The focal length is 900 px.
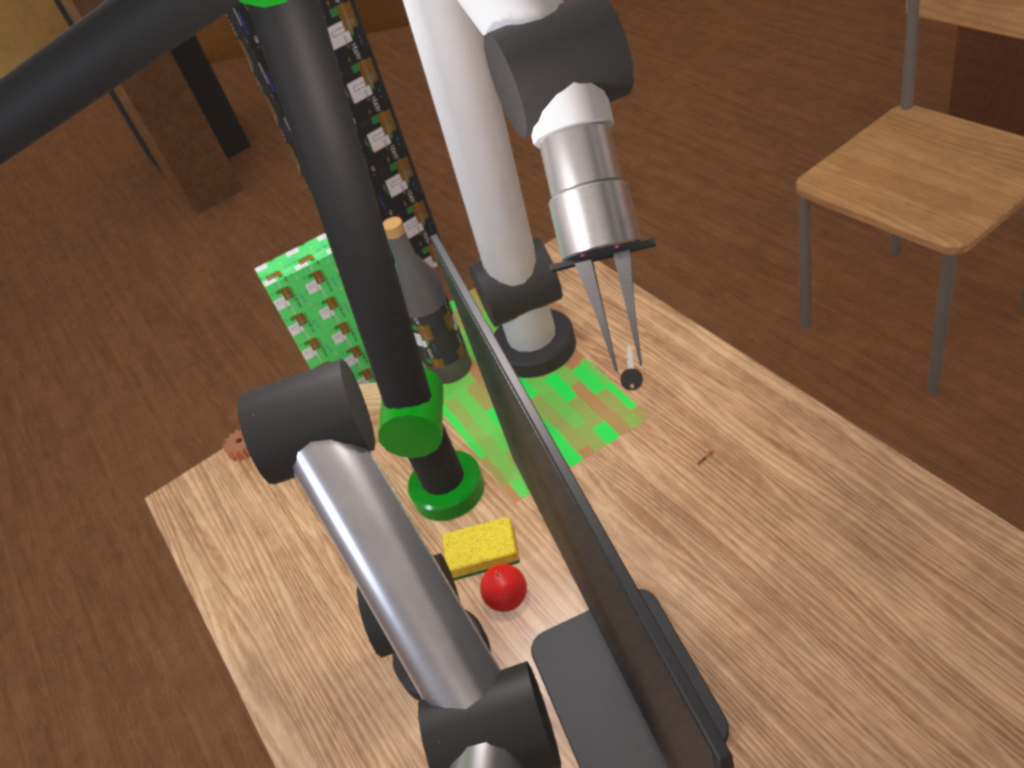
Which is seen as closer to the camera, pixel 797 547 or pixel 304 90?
pixel 304 90

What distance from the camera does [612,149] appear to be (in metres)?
0.86

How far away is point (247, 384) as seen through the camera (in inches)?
111.51

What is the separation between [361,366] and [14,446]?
1.97 m

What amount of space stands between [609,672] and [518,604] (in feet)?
0.48

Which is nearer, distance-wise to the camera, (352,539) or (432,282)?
(352,539)

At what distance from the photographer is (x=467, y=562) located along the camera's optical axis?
1.20m

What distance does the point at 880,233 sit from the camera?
2.62m

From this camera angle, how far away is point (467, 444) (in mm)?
1382

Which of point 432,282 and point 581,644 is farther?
point 432,282

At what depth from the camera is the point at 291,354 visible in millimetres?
2885

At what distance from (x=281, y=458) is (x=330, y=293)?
1.996ft

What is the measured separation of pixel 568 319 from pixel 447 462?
36.3 cm

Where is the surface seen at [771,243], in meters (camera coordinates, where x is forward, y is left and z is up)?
(2.702, -0.781, 0.423)

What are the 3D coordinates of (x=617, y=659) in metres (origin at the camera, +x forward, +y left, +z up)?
(0.910, -0.107, -0.279)

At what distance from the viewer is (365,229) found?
962 mm

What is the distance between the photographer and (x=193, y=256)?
11.326ft
